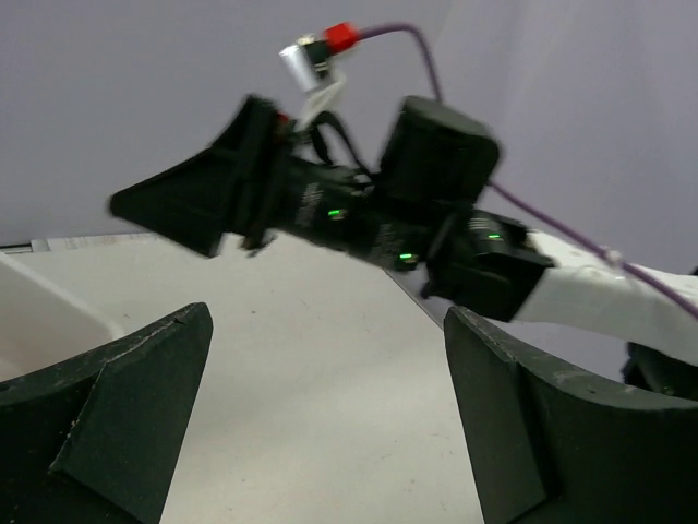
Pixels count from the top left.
### Distance of point <441, 194> from the lens (mm)? Roughly is fine. Tell me briefly.
About 278 mm from the camera.

### Distance of point <416, 164> from the lens (mm)? Roughly is fine. Tell me briefly.
About 264 mm from the camera.

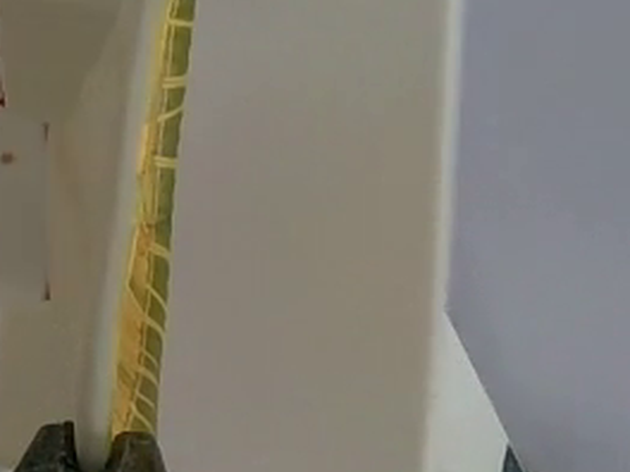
### Distance of point <504, 325> from the lens (mm)? Roughly is fine. Tell me briefly.
About 882 mm from the camera.

### Distance of point <304, 3> from the lens (mm)? Roughly is fine. Tell me briefly.
About 376 mm from the camera.

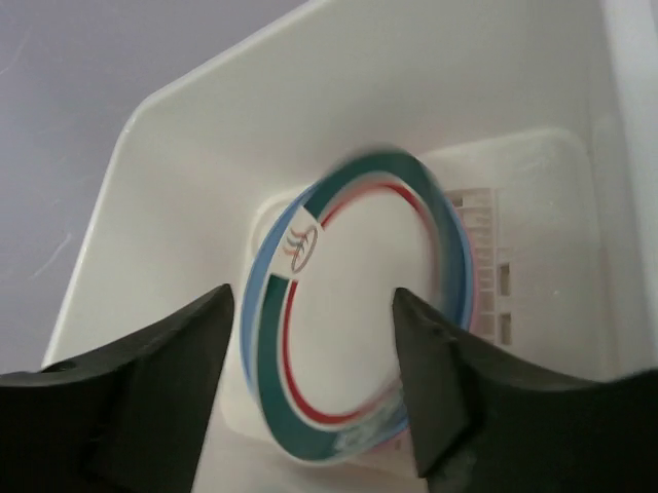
### Distance of point <531, 369> from the lens (mm)? Roughly is fine. Tell me briefly.
About 79 mm from the camera.

### Distance of point <316, 191> from the lens (mm)? Roughly is fine. Tell me briefly.
About 283 mm from the camera.

